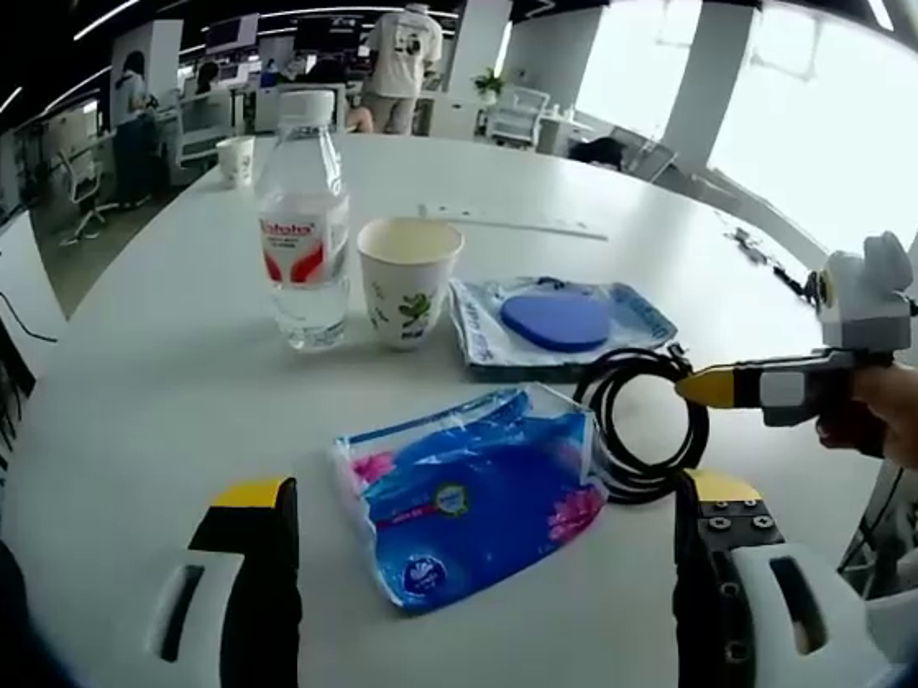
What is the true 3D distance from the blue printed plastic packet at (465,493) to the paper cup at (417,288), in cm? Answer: Around 12.5 cm
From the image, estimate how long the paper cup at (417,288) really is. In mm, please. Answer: Around 91 mm
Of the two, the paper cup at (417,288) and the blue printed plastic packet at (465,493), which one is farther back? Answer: The paper cup
